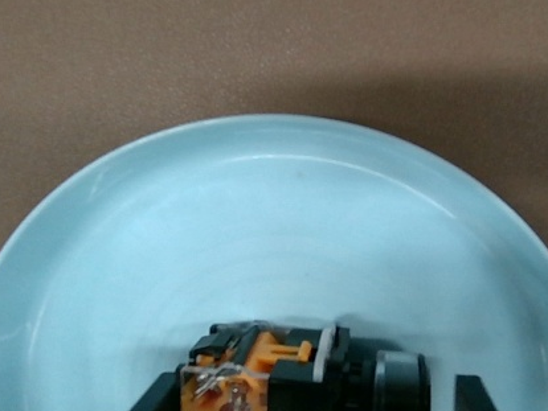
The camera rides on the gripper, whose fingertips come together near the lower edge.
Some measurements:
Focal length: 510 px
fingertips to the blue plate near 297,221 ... 63 mm
